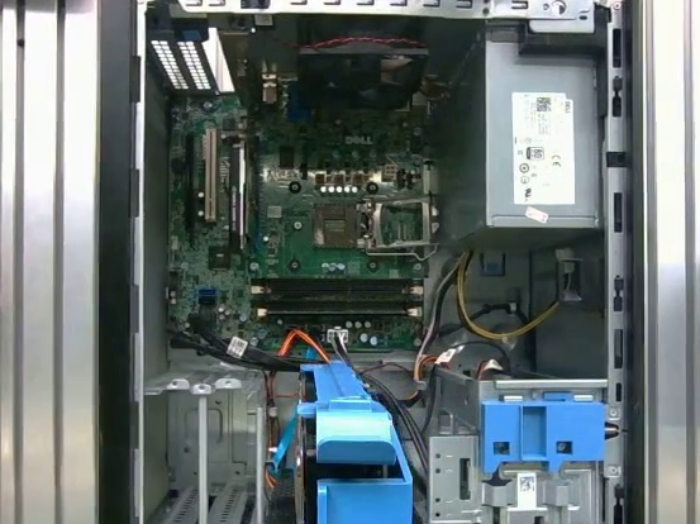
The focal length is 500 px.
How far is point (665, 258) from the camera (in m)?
0.508
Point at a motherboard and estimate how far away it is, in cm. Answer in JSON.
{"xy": [304, 215], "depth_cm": 48.2}
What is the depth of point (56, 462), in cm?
49.6
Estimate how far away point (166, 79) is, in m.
0.448
